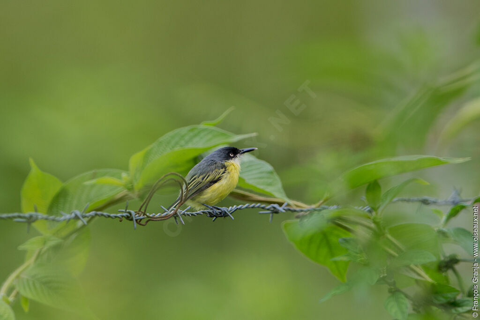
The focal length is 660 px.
1. Determine the physical width of the bird @ x=213, y=178. I need it in cm.
Roughly 3.8 centimeters
2. distance the green leaf @ x=390, y=169 and the bird @ x=213, y=178
I need it in cm.
Roughly 15.0 centimeters
3. how big is the bird @ x=213, y=178 lengthwise
I need it in cm.
Roughly 9.3 centimeters
